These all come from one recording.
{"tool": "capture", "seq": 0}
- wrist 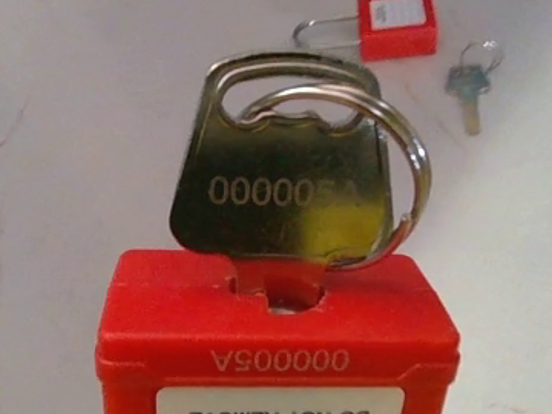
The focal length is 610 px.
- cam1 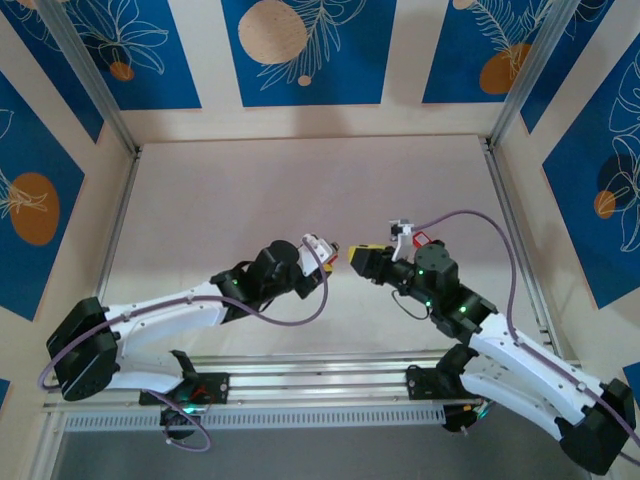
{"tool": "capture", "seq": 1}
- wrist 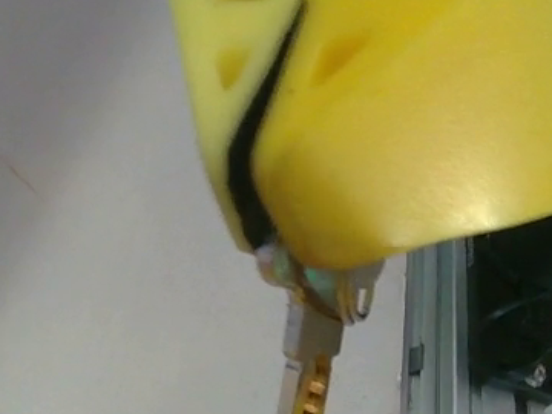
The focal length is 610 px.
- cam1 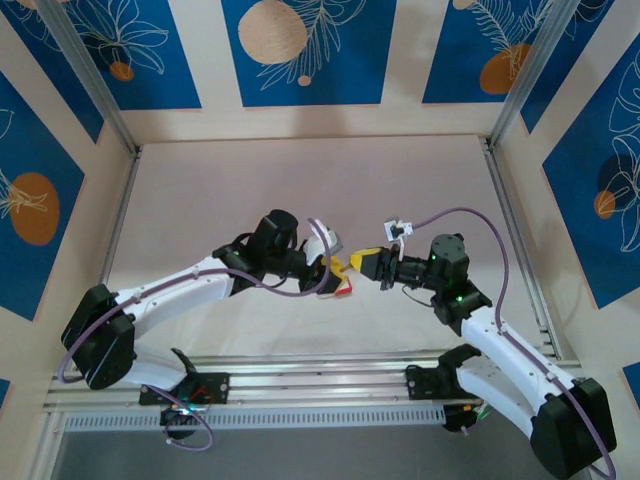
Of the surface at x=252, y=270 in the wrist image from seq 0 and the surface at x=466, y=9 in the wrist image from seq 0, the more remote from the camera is the surface at x=466, y=9 in the wrist image from seq 0.
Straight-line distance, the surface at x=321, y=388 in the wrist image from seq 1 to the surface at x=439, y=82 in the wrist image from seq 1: 40 millimetres.
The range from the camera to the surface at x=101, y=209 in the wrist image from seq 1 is 328 millimetres.
